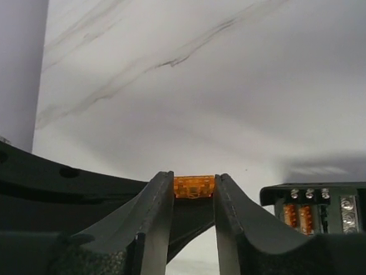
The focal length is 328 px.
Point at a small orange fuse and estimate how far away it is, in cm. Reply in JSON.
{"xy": [194, 186], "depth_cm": 15.2}
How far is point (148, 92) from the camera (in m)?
0.408
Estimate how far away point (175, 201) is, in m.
0.155
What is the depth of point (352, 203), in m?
0.221
